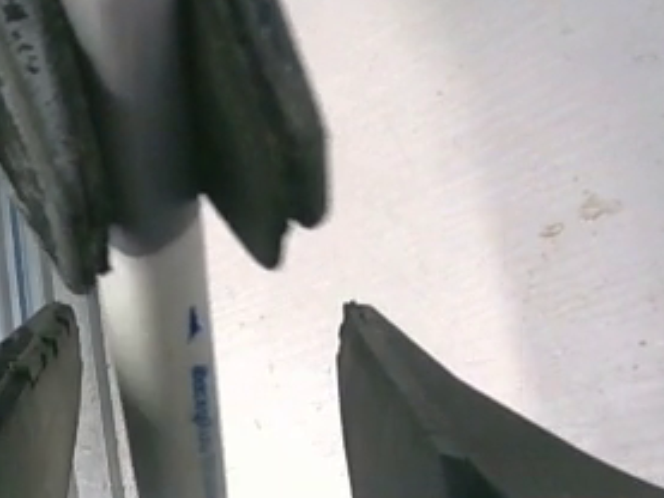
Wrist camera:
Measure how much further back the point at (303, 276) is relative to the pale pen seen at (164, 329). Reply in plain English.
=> I'd say 217 mm.
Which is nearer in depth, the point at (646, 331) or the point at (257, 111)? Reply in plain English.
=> The point at (257, 111), I think.
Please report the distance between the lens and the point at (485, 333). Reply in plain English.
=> 279 mm.
